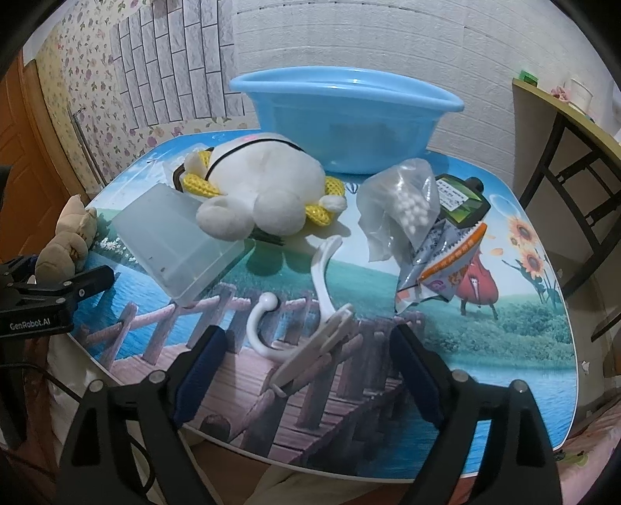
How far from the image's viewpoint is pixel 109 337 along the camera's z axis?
11.2cm

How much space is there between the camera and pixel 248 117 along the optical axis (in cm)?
71.1

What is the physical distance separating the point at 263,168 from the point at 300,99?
71mm

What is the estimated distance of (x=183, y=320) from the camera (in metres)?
0.124

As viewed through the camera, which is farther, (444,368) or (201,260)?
(201,260)

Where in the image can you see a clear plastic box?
(170, 241)

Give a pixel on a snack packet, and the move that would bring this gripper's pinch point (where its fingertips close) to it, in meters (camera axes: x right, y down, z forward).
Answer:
(438, 264), offset (0.069, -0.035, -0.015)

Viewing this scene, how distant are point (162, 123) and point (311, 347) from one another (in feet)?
3.592

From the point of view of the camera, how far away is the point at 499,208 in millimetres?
199

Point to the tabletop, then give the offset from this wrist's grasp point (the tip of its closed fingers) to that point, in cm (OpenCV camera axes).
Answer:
[484, 349], offset (10.5, 1.6, -2.3)

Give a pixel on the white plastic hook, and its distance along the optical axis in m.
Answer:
[311,350], 0.111 m

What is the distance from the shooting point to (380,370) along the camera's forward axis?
106mm

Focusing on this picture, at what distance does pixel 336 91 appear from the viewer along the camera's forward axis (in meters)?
0.122

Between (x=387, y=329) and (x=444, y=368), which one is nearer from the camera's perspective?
(x=444, y=368)

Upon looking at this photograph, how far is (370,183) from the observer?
13.0 cm

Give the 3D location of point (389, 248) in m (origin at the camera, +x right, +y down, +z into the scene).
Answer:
(0.052, -0.009, 0.146)

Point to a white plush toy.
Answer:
(264, 194)

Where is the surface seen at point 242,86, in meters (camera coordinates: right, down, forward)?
(-0.053, -0.141, 0.148)

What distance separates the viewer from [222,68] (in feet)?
1.839

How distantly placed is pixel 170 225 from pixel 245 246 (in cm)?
5.4

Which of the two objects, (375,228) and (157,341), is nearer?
(157,341)

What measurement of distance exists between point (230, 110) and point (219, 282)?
2.661 ft

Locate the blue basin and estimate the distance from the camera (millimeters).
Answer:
[342, 116], 150 millimeters
